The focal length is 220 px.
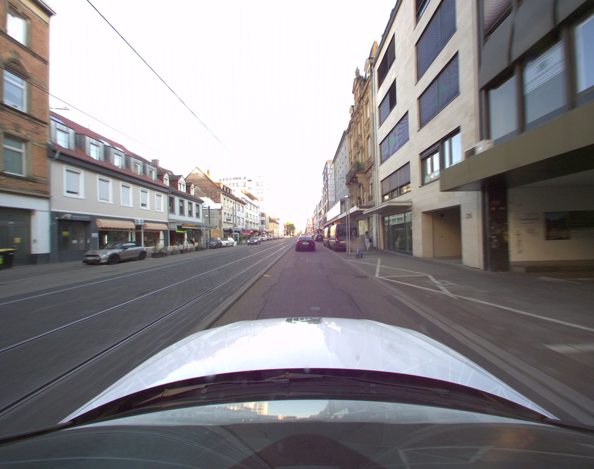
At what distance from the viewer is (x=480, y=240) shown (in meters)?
8.49

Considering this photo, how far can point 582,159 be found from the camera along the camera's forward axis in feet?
26.1

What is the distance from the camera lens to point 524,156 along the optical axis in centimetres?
515

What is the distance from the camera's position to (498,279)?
681 centimetres

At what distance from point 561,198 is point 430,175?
498 cm

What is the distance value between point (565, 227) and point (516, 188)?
2208 mm

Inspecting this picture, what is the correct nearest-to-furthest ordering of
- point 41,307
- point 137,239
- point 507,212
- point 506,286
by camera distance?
point 41,307, point 506,286, point 507,212, point 137,239

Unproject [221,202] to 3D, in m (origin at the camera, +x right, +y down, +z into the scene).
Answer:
(-15.96, -6.07, 44.71)

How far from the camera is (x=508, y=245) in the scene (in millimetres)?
7989

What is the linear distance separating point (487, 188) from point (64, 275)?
61.8 feet

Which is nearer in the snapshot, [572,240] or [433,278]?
[433,278]

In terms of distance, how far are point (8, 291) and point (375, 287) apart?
467 inches

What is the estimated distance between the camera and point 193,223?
1164 inches

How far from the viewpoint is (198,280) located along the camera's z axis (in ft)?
24.3

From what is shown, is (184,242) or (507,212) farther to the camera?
(184,242)

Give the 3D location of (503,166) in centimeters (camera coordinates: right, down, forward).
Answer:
(517, -167, 568)

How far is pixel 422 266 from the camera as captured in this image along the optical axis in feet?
32.6

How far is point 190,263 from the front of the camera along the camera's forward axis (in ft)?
42.7

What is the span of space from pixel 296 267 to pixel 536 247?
919 centimetres

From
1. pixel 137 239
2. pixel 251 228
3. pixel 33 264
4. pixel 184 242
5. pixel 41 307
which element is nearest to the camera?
pixel 41 307

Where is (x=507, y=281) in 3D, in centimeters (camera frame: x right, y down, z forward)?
(604, 140, 650)

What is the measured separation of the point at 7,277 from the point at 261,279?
1223 cm
